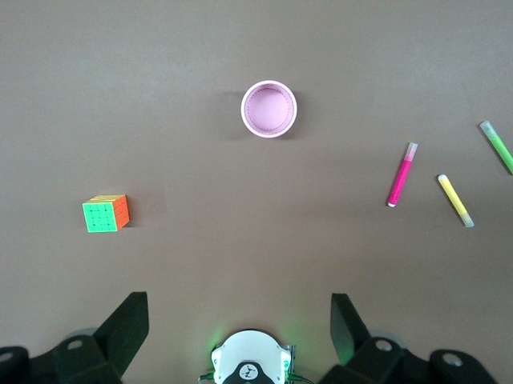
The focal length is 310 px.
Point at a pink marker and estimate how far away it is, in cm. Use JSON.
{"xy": [401, 174], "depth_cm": 61.7}
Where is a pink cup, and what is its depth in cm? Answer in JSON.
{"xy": [269, 108], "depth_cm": 58.6}
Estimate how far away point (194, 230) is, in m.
0.66
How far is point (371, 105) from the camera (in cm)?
58.9
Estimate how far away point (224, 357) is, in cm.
71.8
